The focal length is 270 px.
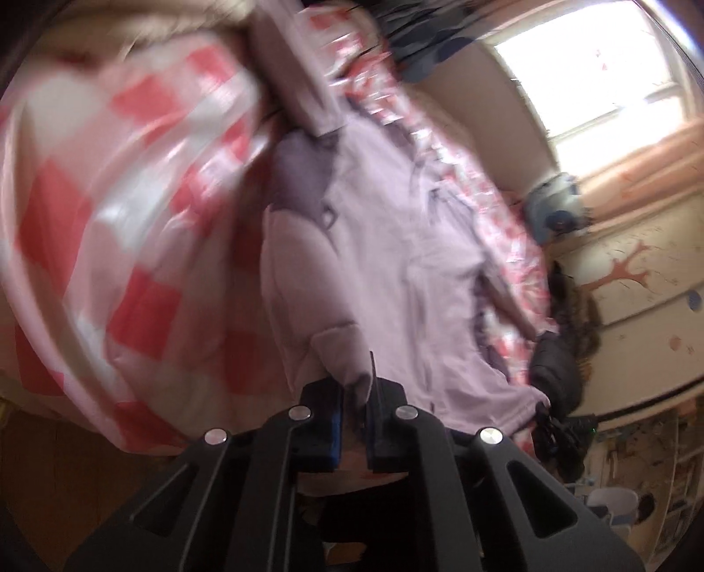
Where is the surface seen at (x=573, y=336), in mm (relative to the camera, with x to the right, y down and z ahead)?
(1151, 220, 1063)

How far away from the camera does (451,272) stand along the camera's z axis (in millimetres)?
543

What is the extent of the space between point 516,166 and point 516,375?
1.12m

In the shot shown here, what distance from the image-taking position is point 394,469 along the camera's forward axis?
0.224 ft

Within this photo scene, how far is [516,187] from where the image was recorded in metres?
1.27

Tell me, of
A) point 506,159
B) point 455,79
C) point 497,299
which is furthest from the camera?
point 506,159

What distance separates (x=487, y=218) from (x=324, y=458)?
3.511 ft

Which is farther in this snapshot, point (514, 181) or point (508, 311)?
point (514, 181)

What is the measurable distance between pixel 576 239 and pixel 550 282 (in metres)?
0.59

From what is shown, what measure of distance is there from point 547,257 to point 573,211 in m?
0.34

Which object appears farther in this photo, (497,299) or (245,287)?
(497,299)

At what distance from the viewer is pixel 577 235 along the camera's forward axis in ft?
4.57

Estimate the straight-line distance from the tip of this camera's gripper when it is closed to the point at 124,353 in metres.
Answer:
0.16

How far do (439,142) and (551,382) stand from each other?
2.896 ft

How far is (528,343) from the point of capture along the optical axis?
0.80m

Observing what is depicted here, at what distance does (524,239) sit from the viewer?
1.11 metres

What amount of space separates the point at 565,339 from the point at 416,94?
133.1 centimetres

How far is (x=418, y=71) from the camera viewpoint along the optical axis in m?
0.78

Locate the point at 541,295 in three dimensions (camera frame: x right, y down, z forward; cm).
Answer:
(92.2, 0.3, 110.4)

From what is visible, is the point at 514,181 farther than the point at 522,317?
Yes

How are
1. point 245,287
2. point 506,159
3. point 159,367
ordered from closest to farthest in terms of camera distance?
point 159,367
point 245,287
point 506,159

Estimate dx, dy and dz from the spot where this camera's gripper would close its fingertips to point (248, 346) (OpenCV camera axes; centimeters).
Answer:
(-9.0, 1.0, 8.6)

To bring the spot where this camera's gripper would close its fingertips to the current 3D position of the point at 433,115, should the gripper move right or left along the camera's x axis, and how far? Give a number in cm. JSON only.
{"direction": "right", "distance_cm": 30.9}

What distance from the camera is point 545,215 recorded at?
1242mm

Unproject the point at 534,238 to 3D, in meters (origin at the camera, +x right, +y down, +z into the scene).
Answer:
(1.042, -0.324, 1.291)

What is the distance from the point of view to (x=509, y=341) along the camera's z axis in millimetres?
683

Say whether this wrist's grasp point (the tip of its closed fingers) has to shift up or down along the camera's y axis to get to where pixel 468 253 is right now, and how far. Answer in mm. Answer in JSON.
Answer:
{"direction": "up", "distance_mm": 139}
